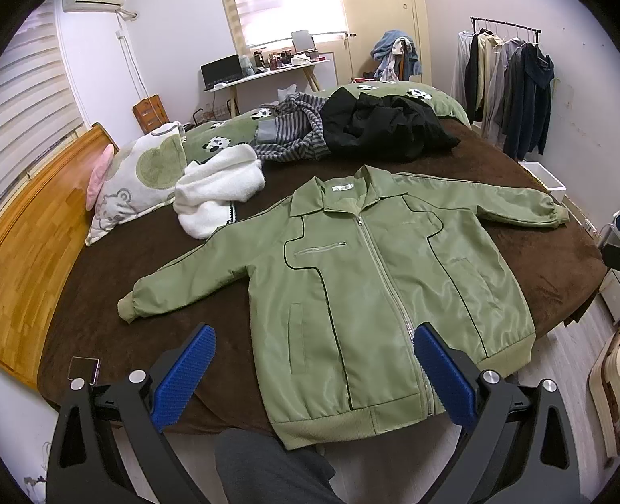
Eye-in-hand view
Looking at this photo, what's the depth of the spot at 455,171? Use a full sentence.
The spot at 455,171 has a depth from the camera of 27.3 inches.
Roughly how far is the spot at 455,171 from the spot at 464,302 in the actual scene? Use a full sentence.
The straight-line distance between the spot at 455,171 and the spot at 464,302 is 20.5 inches.
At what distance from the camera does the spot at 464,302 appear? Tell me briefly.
The depth at the spot at 464,302 is 15.0 inches.
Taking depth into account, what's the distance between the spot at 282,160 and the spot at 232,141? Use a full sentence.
A straight line from the spot at 282,160 to the spot at 232,141 would be 11.0 inches long.
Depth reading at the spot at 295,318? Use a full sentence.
The z-distance from the camera to the spot at 295,318 is 17.0 inches.
